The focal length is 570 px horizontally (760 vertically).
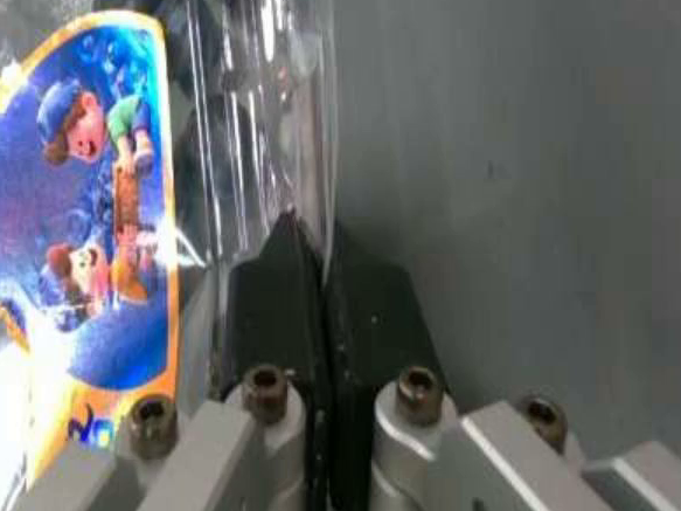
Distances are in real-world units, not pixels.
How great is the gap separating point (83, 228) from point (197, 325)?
0.039 m

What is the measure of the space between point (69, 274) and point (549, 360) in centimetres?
11.6

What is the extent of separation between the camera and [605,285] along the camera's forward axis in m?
0.117

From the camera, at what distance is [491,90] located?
13.1 centimetres

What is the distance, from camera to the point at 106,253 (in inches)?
5.70

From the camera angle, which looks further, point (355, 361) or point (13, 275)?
point (13, 275)

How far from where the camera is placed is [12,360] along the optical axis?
0.143m

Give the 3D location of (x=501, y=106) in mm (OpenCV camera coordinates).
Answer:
(35, -25, 130)

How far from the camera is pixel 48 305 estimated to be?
5.63 inches

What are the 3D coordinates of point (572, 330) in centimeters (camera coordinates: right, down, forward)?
(4.4, 1.1, 11.8)

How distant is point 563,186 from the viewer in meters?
0.123

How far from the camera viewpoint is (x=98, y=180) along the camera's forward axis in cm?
14.9

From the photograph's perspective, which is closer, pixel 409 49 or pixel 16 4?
pixel 409 49

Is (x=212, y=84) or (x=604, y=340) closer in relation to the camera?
(x=604, y=340)

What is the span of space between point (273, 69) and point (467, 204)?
5.8 cm

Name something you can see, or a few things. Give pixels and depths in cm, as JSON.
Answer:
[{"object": "blue-and-orange label", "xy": [49, 215], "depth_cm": 14.7}]

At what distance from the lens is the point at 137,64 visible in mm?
153

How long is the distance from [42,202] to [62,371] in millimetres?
36
